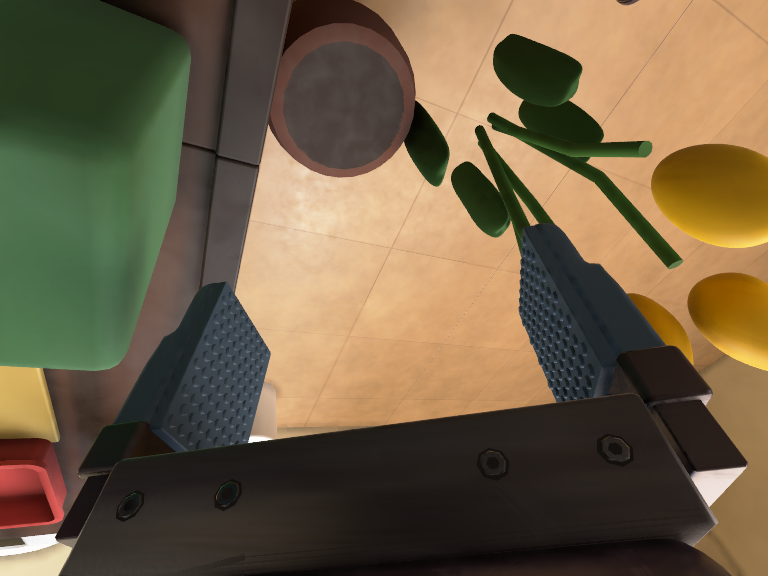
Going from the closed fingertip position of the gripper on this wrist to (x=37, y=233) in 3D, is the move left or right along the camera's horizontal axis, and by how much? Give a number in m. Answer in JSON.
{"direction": "left", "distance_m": 0.084}

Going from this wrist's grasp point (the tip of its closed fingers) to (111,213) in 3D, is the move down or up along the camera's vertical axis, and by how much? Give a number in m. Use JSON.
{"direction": "up", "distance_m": 0.022}

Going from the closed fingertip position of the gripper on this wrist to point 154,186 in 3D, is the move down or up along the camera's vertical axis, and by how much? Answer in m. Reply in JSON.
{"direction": "up", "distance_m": 0.038}

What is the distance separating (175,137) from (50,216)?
0.09m

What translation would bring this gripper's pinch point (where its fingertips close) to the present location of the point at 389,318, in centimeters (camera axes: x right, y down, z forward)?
(2.5, 13.1, 153.9)

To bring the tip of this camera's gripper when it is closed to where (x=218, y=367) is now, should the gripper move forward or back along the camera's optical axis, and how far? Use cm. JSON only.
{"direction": "back", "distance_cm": 2.0}

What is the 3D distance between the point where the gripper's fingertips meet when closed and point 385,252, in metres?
1.28

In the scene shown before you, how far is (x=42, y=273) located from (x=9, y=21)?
2.80 inches

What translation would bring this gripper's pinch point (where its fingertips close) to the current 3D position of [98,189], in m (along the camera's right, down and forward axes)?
(-0.066, -0.027, -0.042)

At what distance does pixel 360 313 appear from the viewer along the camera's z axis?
5.268 feet

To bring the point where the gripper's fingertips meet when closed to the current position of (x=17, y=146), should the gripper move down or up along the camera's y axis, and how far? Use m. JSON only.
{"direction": "up", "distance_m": 0.033}

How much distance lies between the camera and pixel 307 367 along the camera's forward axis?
1.78 metres

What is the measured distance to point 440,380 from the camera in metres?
2.14

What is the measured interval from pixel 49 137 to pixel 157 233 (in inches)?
3.24

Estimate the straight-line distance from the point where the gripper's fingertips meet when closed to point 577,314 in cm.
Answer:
6.4

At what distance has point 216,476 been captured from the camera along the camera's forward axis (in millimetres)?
65

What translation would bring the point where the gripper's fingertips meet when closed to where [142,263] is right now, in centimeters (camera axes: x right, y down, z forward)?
(-8.4, -1.2, 0.3)

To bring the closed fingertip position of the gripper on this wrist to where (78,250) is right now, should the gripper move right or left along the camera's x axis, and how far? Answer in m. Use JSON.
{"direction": "left", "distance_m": 0.078}

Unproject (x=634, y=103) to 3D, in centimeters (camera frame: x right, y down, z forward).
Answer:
(80.0, -58.9, 121.2)

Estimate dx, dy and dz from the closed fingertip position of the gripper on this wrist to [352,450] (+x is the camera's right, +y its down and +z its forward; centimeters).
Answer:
(-0.4, 2.4, -6.7)
